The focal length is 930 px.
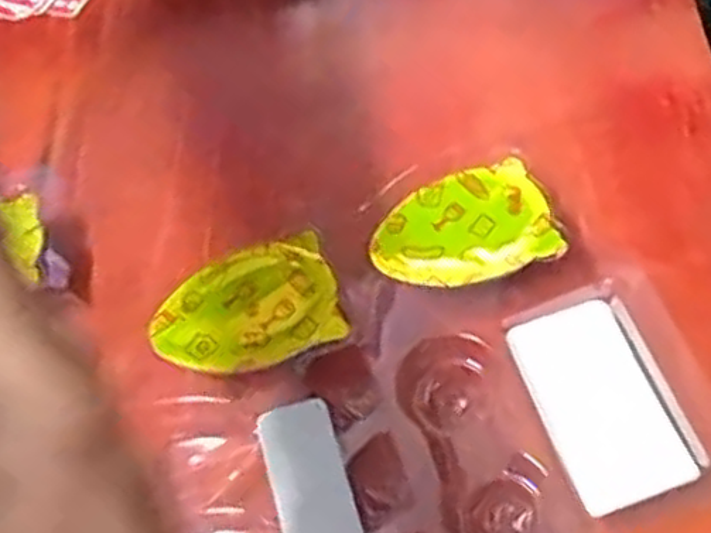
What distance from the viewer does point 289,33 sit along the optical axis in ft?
1.139

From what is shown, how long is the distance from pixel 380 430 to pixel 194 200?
116mm

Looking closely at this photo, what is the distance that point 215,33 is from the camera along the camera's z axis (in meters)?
0.357

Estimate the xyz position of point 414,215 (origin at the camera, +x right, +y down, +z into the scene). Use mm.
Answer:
(18, -15, 271)

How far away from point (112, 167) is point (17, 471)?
0.754 feet

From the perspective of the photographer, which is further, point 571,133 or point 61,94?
point 61,94

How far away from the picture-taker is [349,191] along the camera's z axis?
30.0cm

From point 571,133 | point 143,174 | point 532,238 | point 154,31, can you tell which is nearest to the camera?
point 532,238

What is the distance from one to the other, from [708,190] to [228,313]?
148mm

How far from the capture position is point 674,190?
0.277 m

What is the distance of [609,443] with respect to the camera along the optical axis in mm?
225

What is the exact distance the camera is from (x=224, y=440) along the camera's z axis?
0.859 ft

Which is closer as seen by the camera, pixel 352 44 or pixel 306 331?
pixel 306 331

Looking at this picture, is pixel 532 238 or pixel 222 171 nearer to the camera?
pixel 532 238

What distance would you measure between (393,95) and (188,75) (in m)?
0.081

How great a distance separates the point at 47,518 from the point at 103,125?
24.8 centimetres

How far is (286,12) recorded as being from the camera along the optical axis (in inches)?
13.88

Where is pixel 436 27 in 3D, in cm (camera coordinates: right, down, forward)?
(2.9, -8.6, 33.2)

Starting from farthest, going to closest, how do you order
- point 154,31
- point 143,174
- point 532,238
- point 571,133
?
point 154,31 > point 143,174 > point 571,133 > point 532,238

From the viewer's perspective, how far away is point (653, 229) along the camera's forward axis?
0.889 feet

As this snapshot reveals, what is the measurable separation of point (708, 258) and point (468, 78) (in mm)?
105

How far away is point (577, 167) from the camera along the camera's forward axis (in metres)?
0.289

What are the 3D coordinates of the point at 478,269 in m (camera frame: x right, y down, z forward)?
(0.034, 0.001, 0.255)
